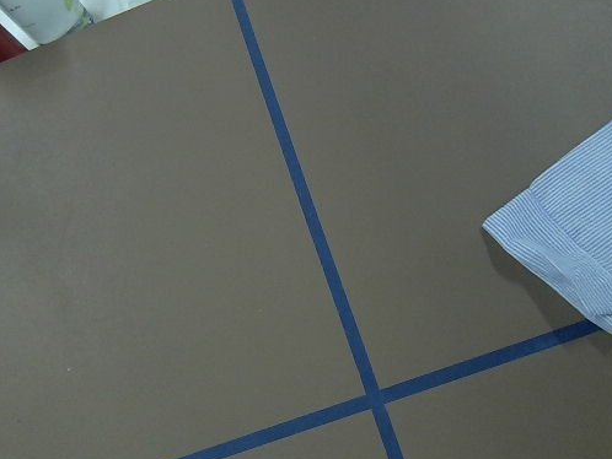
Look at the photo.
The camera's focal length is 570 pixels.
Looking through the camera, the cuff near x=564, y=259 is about 15.7 in away.
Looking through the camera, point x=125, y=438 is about 16.8 in away.
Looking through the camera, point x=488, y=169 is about 17.3 in away.
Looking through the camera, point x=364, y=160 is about 18.0 in away.
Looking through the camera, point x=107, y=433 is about 17.0 in away.
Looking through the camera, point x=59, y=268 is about 18.7 in away.
